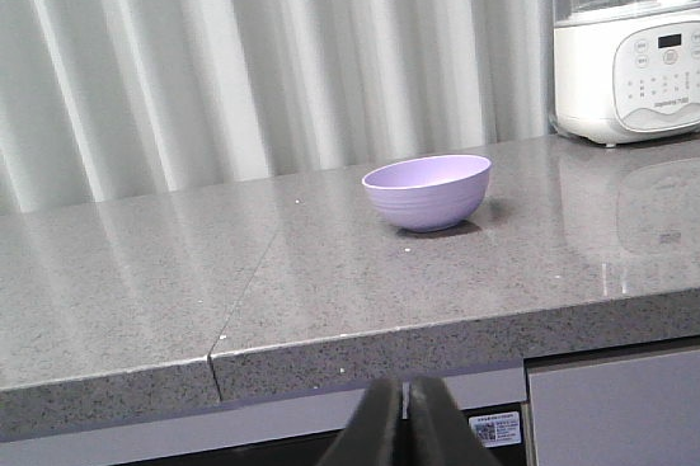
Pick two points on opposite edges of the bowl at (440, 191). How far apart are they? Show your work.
Actual size ≈ 11.6 cm
Edges: (372, 203), (487, 184)
Apparent size = √((487 - 372)² + (203 - 184)²) = 117 px
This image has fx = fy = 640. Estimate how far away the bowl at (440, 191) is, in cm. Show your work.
Depth = focal length · actual size / apparent size = 640 · 11.6 / 117 = 63.5 cm
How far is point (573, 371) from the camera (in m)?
0.489
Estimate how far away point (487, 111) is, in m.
1.064
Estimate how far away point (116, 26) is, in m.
1.018
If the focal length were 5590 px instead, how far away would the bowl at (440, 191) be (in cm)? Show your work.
Depth = focal length · actual size / apparent size = 5590 · 11.6 / 117 = 554.2 cm
